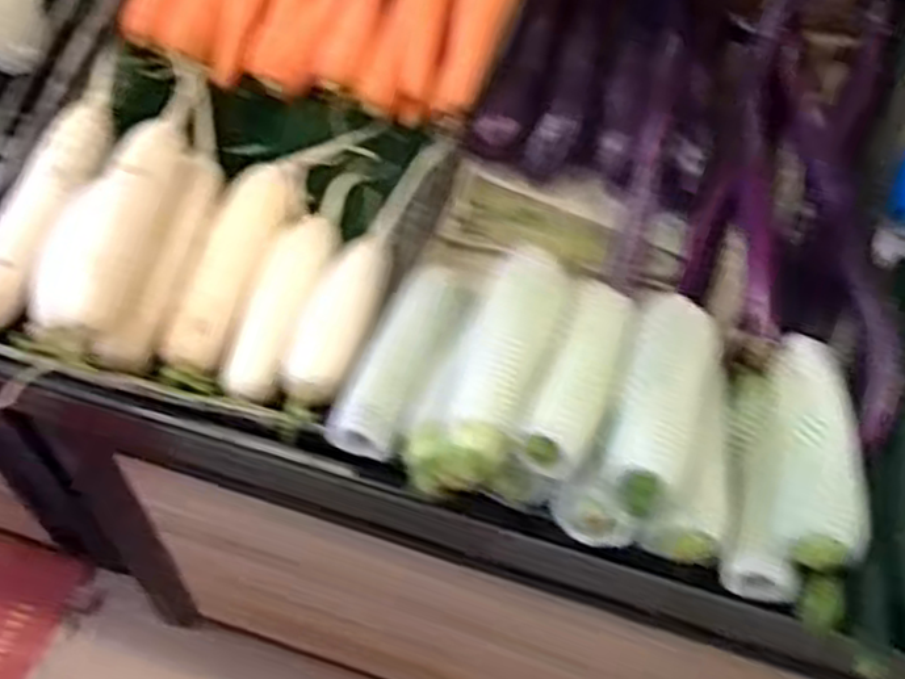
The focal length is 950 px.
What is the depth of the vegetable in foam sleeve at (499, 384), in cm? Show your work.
Edge pixels: (539, 248), (434, 493)
Actual size ≈ 21.9 cm
Size in pixels = √((539 − 434)² + (493 − 248)²) = 267 px
Depth = focal length × actual size / size in pixels = 950 × 21.9 / 267 = 77.9 cm
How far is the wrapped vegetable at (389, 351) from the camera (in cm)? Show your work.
Edge pixels: (442, 263), (352, 455)
Actual size ≈ 18.5 cm
Size in pixels = √((442 − 352)² + (455 − 263)²) = 212 px
Depth = focal length × actual size / size in pixels = 950 × 18.5 / 212 = 82.9 cm
